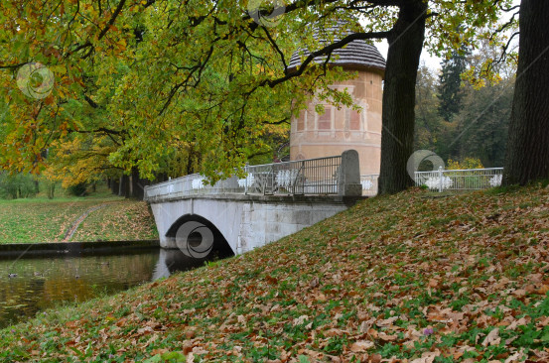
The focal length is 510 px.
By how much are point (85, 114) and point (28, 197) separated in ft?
49.5

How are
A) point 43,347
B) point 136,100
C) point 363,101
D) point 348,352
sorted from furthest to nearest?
point 363,101 → point 136,100 → point 43,347 → point 348,352

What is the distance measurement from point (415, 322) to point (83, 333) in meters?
4.32

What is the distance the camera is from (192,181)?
869 inches

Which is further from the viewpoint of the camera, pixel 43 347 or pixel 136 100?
pixel 136 100

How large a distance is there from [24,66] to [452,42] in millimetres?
10591

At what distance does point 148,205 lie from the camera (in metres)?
31.9

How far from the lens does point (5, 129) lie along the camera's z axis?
5634 mm

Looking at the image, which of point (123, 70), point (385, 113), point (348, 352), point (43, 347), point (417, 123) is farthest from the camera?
point (417, 123)

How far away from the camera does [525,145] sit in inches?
356

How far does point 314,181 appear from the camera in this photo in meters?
14.1

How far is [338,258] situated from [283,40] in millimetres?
7301

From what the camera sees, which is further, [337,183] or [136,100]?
[337,183]

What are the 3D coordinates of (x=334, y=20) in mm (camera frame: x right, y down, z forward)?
(1631, -4445, 14050)

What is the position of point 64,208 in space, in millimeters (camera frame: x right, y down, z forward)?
(-13106, 1700, 31028)

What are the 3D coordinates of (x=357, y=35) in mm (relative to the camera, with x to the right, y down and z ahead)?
(2017, -3560, 12422)

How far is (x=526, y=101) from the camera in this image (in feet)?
29.4

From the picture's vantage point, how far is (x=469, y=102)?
148ft

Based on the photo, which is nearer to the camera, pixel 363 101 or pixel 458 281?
pixel 458 281

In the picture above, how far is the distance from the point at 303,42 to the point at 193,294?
8038 mm

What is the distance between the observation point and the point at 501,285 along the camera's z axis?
4.63m

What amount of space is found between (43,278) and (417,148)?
33.0m

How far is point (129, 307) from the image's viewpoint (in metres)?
7.82
